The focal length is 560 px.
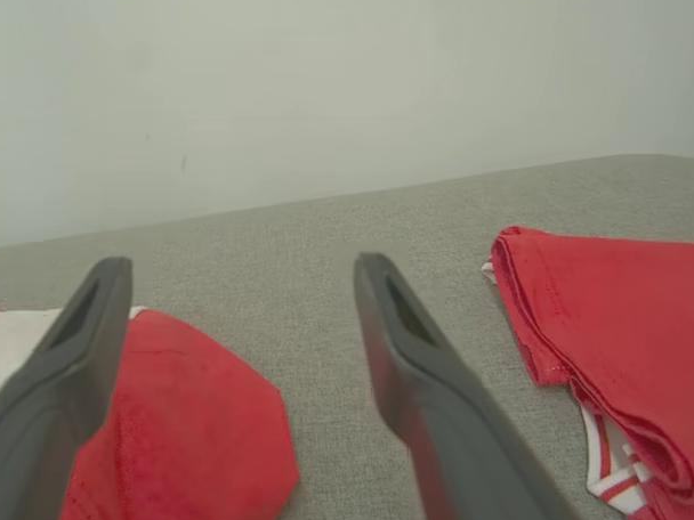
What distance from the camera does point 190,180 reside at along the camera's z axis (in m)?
0.612

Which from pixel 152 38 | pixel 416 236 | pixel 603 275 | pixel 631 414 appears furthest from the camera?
pixel 152 38

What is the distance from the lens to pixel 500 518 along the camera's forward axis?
0.211 ft

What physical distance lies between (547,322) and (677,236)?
155mm

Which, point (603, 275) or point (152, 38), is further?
point (152, 38)

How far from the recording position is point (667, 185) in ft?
1.496

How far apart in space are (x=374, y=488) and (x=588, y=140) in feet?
1.669

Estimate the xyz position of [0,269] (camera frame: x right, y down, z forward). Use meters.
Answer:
(-0.284, 0.008, 0.425)

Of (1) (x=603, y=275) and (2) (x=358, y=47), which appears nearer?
(1) (x=603, y=275)

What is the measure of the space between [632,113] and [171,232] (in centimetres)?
48.4

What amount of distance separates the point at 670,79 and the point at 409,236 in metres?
0.379

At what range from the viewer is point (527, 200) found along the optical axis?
0.438 meters

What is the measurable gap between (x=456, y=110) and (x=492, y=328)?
1.133 feet

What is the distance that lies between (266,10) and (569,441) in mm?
457

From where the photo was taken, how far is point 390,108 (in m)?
0.592

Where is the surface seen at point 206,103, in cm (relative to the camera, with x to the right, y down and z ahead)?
(-14.6, -16.5, 57.0)

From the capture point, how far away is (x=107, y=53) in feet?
1.757

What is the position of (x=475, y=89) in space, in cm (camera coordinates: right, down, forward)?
(12.9, -17.4, 59.0)

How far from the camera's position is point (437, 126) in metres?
0.606

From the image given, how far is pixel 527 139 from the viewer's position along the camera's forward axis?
0.622 m

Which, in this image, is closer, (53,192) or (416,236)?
(416,236)

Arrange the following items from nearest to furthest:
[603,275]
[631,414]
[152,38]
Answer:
[631,414] → [603,275] → [152,38]

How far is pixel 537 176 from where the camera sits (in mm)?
478
